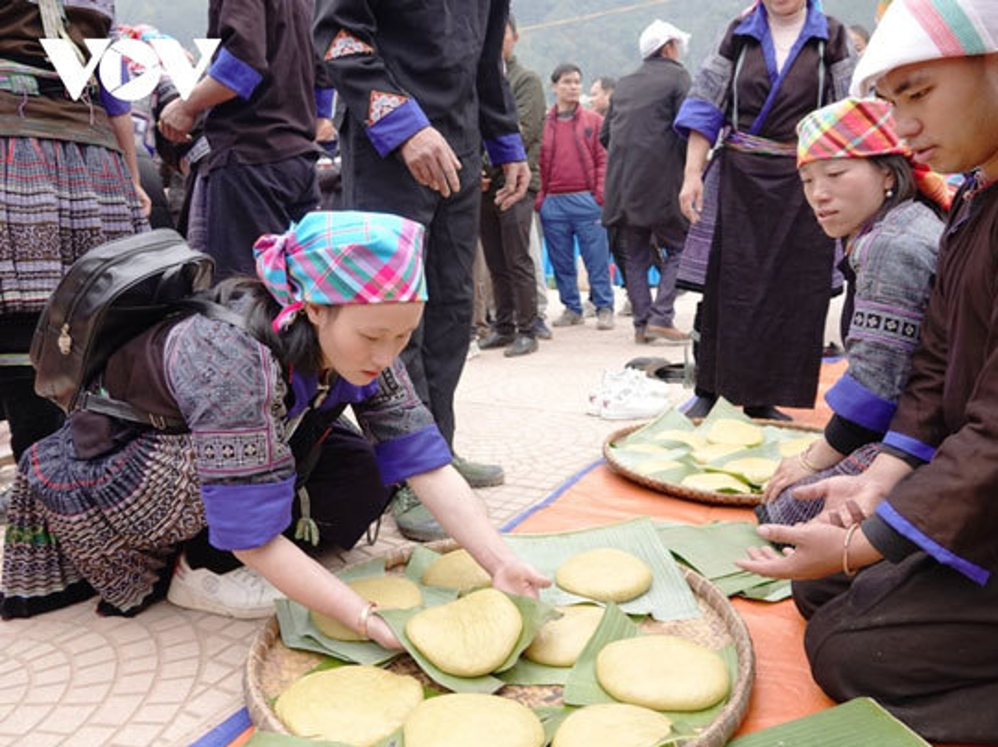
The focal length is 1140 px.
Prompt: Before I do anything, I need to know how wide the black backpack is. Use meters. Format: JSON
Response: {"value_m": 0.27}

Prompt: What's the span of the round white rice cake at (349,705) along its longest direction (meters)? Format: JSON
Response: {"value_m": 0.19}

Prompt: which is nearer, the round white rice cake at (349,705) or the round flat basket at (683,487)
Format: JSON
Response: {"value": "round white rice cake"}

